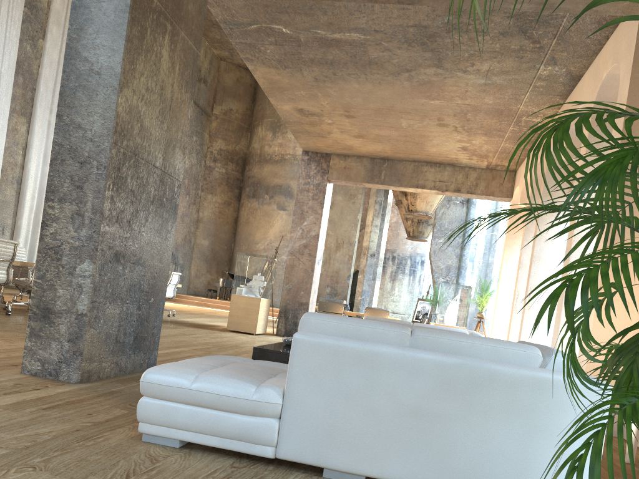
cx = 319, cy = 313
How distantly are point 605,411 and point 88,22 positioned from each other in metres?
3.97

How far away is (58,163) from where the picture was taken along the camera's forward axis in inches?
146

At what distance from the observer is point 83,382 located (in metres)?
3.73

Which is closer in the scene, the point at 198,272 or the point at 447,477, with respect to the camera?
the point at 447,477

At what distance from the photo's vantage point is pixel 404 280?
24243 millimetres

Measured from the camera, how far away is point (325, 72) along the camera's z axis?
289 inches

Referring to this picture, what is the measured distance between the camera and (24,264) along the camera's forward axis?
7947 millimetres

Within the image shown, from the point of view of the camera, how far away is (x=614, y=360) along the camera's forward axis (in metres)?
1.35

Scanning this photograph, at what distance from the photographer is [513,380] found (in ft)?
7.51

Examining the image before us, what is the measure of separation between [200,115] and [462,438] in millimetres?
25086

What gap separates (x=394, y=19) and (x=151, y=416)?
5.07m

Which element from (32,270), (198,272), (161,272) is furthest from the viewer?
(198,272)

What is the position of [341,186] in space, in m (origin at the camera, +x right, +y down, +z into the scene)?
(0.71, -4.21, 18.18)

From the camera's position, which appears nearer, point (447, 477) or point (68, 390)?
point (447, 477)

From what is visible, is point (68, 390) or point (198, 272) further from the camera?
point (198, 272)

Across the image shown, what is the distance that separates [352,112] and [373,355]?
7144 millimetres

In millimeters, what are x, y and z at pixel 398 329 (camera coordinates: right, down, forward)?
(361, 70, 2508)

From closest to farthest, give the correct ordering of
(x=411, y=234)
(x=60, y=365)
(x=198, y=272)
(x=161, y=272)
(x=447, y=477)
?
(x=447, y=477) < (x=60, y=365) < (x=161, y=272) < (x=411, y=234) < (x=198, y=272)

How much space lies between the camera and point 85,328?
145 inches

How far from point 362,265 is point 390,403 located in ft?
49.3

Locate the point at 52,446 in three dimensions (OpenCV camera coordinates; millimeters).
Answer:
(-1129, 564, 2320)

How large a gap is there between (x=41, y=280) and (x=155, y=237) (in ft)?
3.19

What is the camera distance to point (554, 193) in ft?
25.5
